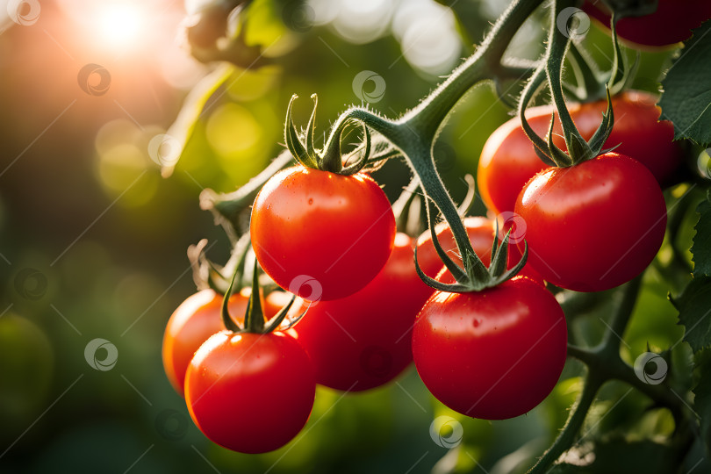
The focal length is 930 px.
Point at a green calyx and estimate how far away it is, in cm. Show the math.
Pixel: (472, 264)
Endpoints: (415, 264), (525, 264)
Span in pixels = 525 - 415 = 110 px
True span ≈ 2.3 cm
Distance from the camera = focal length × true span / span in pixels = 930 × 2.3 / 110 = 19.4 cm
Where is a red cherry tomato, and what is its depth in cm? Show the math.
Pixel: (626, 132)
Endpoints: (478, 167), (670, 123)
Span in pixels = √((670 - 478)² + (167 - 123)²) = 197 px
True span ≈ 4.5 cm
Distance from the camera = focal length × true span / span in pixels = 930 × 4.5 / 197 = 21.2 cm
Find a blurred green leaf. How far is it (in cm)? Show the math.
Pixel: (194, 111)
Endpoints: (161, 171), (222, 63)
Span in pixels = √((222 - 161)² + (171 - 63)²) = 124 px
True span ≈ 3.5 cm
Distance from the camera = focal length × true span / span in pixels = 930 × 3.5 / 124 = 26.2 cm
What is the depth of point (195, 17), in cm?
24.6
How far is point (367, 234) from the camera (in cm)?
19.3
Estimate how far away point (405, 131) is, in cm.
19.8
